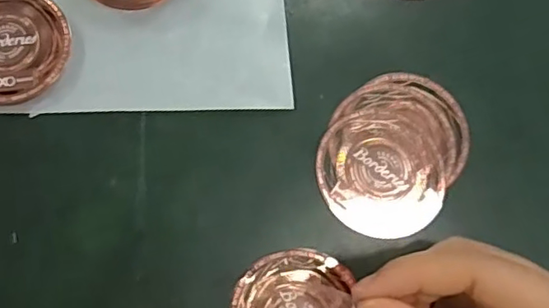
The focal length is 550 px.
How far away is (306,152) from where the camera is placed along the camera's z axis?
0.275 metres

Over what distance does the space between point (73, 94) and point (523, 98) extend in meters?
0.228

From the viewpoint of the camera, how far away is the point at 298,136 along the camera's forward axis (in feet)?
0.904

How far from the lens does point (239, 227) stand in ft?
0.868

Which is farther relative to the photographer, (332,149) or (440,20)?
(440,20)

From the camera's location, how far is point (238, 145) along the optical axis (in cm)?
27.0

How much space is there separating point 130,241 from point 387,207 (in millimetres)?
121

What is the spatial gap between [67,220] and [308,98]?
0.426ft

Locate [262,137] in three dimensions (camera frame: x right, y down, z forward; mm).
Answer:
(-7, -8, 273)

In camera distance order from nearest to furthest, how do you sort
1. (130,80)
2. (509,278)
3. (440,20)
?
(509,278) → (130,80) → (440,20)

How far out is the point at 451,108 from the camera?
29.5 centimetres

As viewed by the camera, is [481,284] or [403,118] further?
[403,118]

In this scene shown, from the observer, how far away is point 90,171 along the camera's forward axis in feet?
0.824

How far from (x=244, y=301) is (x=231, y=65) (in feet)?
0.368

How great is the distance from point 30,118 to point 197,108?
3.21 inches

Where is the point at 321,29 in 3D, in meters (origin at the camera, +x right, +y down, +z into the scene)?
(0.023, -0.065, 0.288)

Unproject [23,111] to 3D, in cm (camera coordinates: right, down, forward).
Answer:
(-12.1, -2.0, 24.9)

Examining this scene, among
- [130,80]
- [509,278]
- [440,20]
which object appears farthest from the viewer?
[440,20]

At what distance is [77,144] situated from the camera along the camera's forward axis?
0.252 meters

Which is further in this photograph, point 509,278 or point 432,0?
point 432,0

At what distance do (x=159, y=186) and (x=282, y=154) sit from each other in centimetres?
6.2

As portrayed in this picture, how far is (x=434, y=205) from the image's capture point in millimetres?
283

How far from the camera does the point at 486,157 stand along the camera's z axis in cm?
30.2
